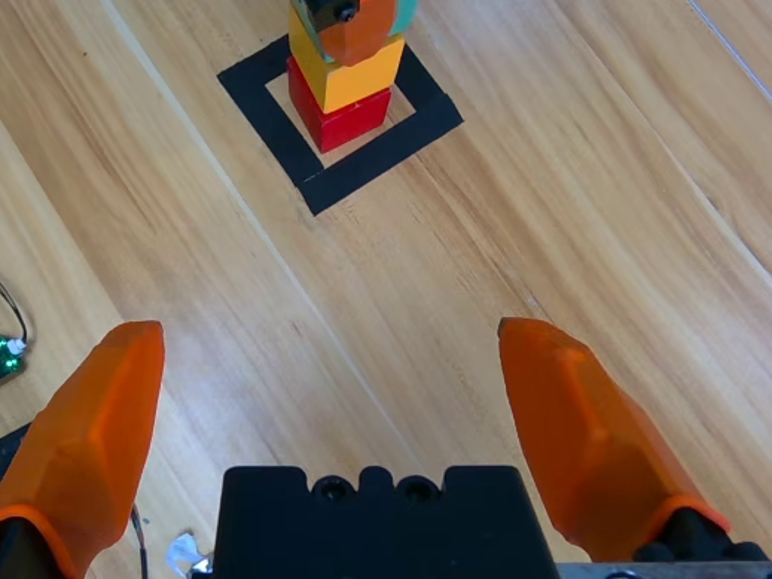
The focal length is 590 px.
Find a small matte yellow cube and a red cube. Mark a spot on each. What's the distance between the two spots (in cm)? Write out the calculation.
Small matte yellow cube: at (336, 87), depth ≈ 26.7 cm
Red cube: at (333, 130), depth ≈ 30.9 cm
Difference in the image plane ≈ 0.7 cm
Depth difference = 30.9 - 26.7 = 4.2 cm
Straight-line distance = √(difference in the image plane² + depth difference²) = √(0.7² + 4.2²) = 4.3 cm
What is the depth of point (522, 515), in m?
0.07
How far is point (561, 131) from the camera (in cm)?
33.0
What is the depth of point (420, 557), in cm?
7.0
